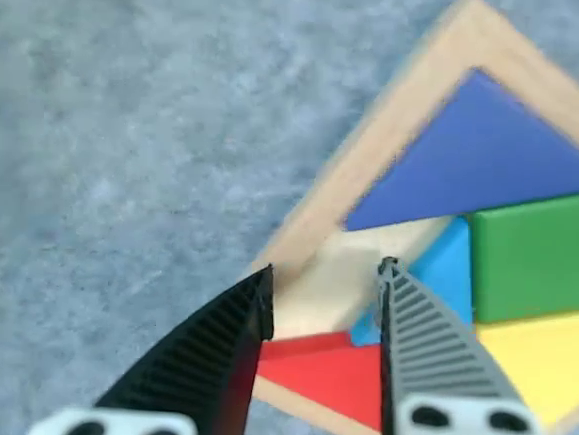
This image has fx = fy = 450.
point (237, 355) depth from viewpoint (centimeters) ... 9.7
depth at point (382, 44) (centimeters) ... 10.2
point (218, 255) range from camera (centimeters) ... 12.8
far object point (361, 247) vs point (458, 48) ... point (361, 247)
